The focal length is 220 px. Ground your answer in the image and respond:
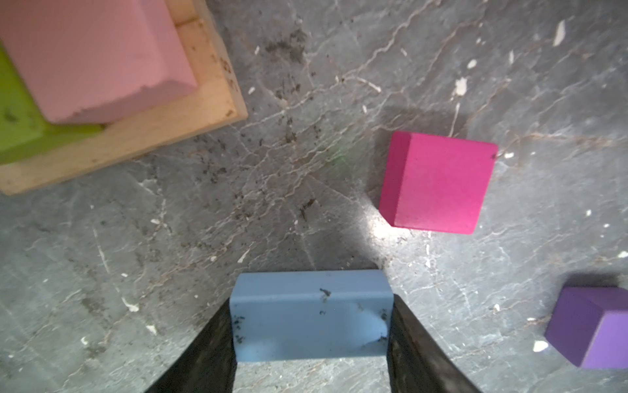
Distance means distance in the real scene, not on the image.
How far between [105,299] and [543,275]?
19.4cm

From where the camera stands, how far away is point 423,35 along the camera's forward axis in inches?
2.94

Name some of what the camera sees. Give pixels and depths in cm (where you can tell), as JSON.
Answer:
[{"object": "magenta cube", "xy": [438, 183], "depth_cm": 7.2}, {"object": "light blue wooden bar", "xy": [309, 327], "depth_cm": 8.3}, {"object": "pink block", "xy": [95, 57], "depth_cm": 4.6}, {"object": "lime block", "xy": [17, 119]}]

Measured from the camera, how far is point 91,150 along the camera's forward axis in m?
0.06

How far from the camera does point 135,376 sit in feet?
0.34

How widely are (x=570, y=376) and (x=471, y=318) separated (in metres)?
0.07

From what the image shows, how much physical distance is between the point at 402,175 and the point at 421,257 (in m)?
0.04

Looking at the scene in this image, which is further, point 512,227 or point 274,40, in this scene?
point 512,227

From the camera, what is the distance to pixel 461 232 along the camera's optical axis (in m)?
0.08

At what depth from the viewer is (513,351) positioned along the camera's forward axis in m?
0.11

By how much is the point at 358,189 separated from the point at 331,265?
0.108 ft

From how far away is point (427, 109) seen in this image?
0.08m

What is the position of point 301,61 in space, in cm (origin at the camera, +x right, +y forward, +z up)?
(-0.4, 7.5, 3.9)

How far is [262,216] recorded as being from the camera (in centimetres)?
8.7

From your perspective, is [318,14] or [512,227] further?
[512,227]

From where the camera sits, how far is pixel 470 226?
7.6 centimetres

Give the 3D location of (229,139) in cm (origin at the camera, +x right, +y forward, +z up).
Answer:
(-3.0, 7.9, 1.6)
